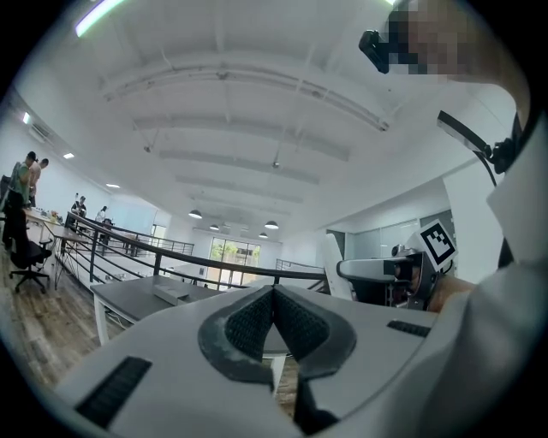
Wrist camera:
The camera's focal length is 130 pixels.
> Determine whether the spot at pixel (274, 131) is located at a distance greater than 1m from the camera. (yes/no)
yes
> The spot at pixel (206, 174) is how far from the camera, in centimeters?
459.4cm
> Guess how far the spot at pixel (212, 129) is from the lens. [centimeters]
237.0cm
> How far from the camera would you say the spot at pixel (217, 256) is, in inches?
273.8in
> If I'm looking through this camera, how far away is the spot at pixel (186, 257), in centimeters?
126.5cm
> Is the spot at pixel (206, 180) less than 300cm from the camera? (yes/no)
no
